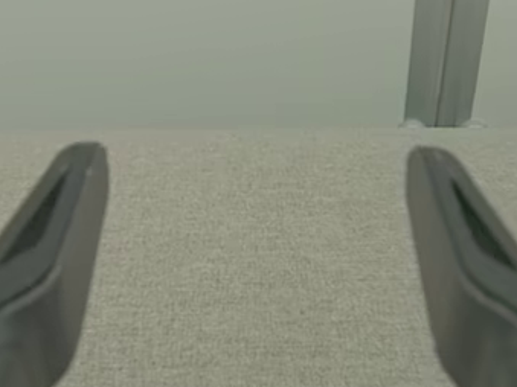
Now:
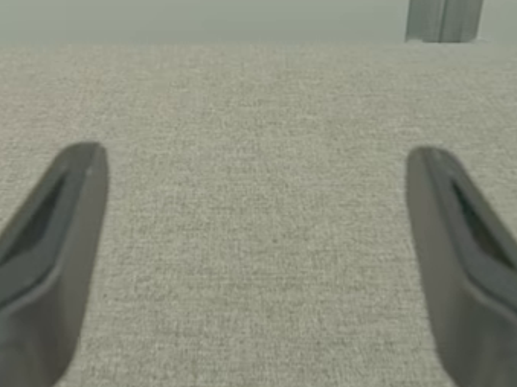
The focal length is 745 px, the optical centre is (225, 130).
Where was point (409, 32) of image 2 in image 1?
[407, 118]
